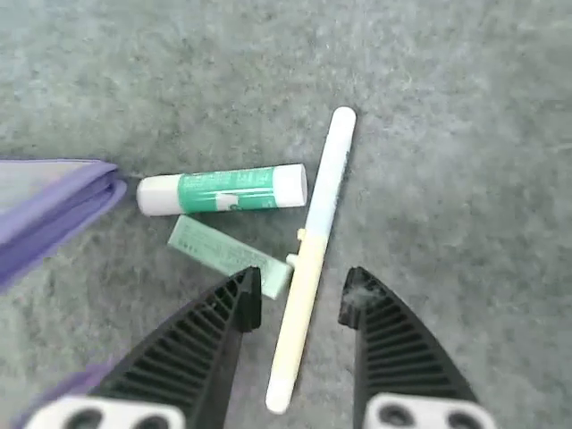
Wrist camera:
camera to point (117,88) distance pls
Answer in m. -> 0.240 m or so.
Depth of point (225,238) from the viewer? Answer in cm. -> Its depth is about 19.0 cm.
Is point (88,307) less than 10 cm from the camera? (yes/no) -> no
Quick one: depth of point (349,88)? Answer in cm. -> It's 20.9 cm away.
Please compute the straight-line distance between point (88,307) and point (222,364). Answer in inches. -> About 5.9 in.
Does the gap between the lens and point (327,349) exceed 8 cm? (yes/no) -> yes
